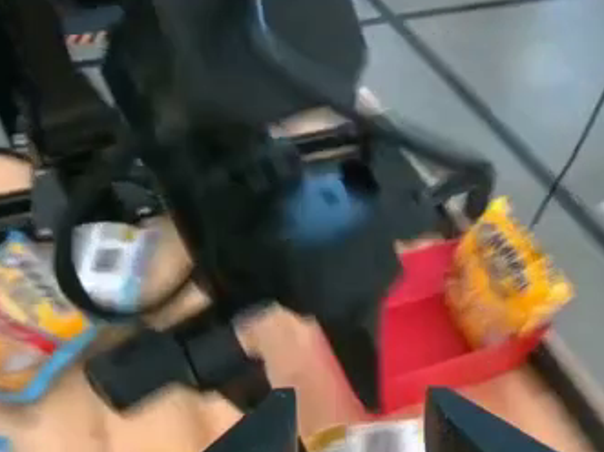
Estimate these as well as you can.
The horizontal offset in the image from the tool tip to the yellow Maruchan packet at <508, 288> is 15 cm right.
